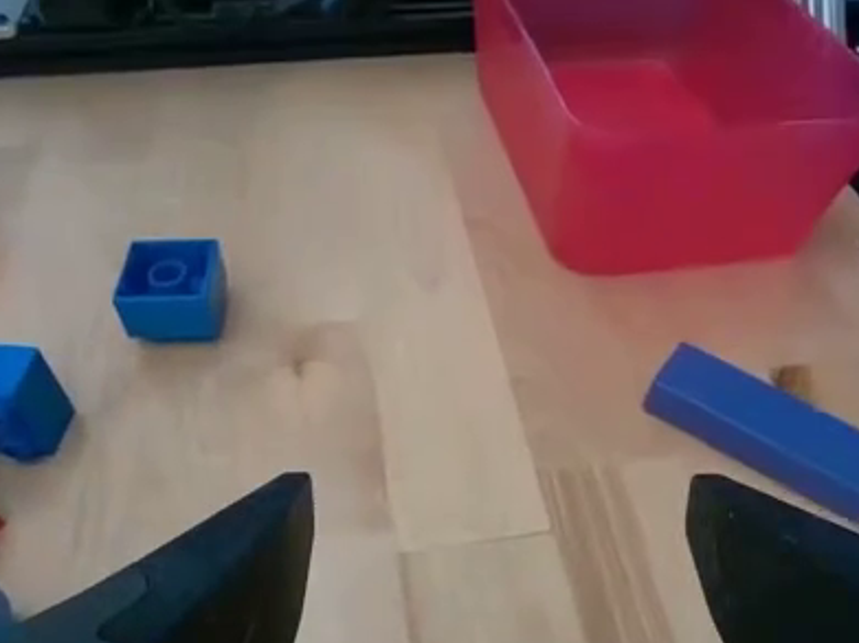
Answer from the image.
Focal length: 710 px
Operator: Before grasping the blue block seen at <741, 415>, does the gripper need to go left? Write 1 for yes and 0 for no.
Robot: 0
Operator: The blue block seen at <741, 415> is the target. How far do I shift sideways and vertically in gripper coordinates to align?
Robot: In the tool frame, pointing the fingers straight at the blue block seen at <741, 415> calls for a shift of 8.8 cm right and 2.8 cm down.
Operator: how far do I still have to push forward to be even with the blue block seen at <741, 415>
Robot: The blue block seen at <741, 415> is 11.4 cm ahead.
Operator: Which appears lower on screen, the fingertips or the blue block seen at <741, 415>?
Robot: In the picture, the fingertips appear lower than the blue block seen at <741, 415>.
